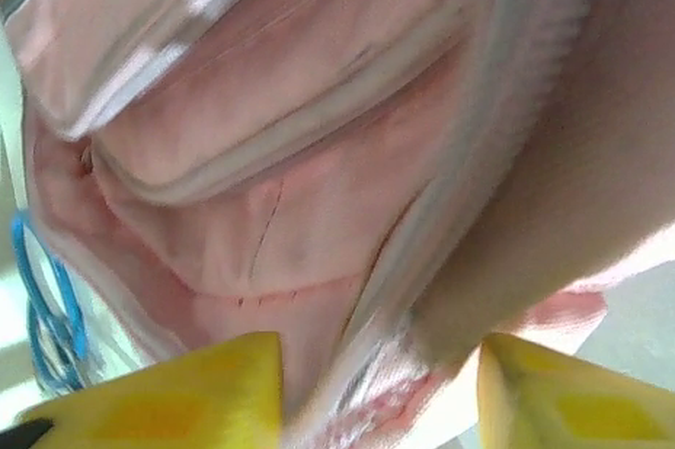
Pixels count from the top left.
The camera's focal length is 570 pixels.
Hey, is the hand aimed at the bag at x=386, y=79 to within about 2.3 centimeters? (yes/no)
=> no
